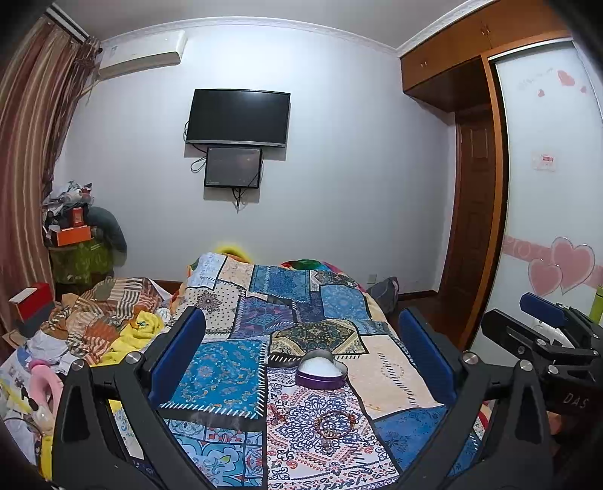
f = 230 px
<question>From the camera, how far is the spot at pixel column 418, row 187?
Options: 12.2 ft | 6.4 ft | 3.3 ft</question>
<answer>6.4 ft</answer>
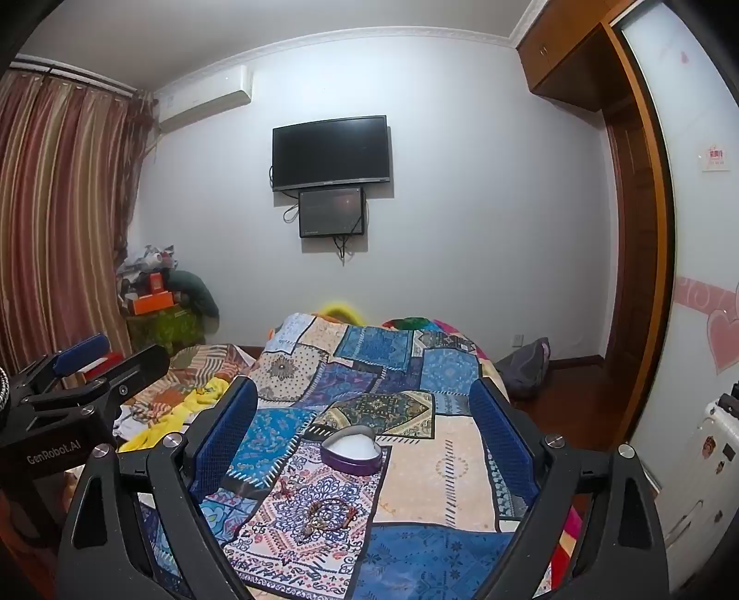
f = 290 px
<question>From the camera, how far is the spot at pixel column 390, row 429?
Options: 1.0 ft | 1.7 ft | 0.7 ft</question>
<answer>1.7 ft</answer>
